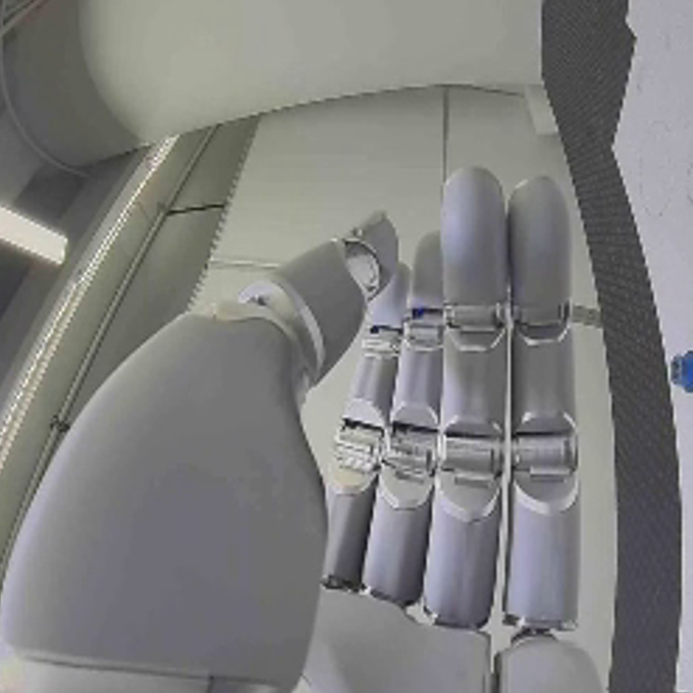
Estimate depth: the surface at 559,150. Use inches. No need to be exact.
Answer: About 50 inches
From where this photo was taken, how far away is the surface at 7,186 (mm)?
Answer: About 1265 millimetres
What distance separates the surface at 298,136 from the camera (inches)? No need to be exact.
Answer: About 62 inches
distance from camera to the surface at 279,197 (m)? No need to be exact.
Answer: About 1.41 metres
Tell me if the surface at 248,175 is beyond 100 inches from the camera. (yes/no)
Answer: No
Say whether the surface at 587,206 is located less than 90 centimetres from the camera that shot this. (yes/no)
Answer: Yes
